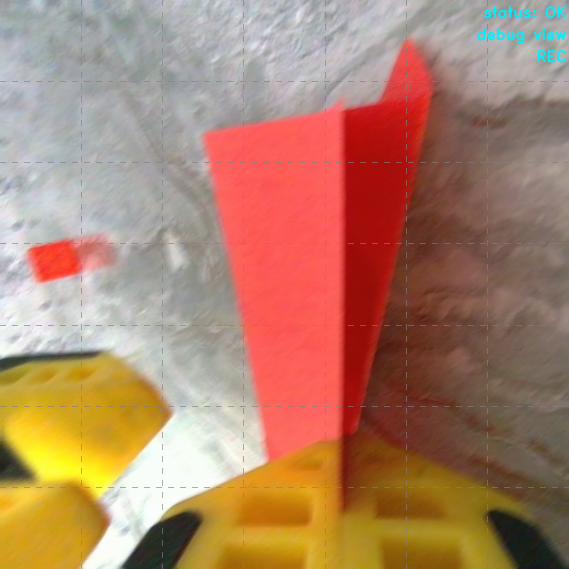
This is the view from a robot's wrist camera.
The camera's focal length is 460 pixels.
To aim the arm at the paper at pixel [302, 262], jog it 0 inches to the left and 1 inch up.
